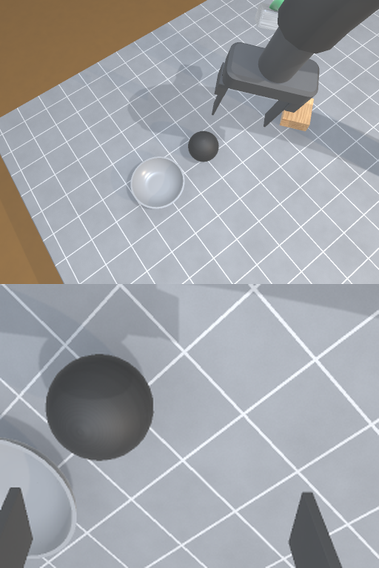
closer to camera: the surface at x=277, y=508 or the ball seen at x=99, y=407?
the ball seen at x=99, y=407
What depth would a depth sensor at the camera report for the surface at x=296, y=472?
10.5 inches
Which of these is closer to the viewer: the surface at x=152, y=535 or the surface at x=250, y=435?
the surface at x=250, y=435
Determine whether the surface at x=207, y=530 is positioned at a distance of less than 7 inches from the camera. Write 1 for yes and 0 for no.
0
